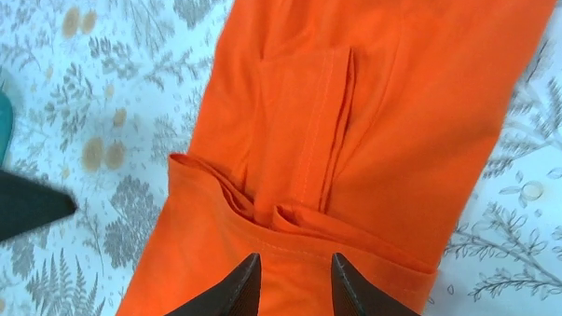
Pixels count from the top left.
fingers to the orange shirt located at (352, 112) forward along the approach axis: 4.5 in
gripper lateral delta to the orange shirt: 1.4 in right
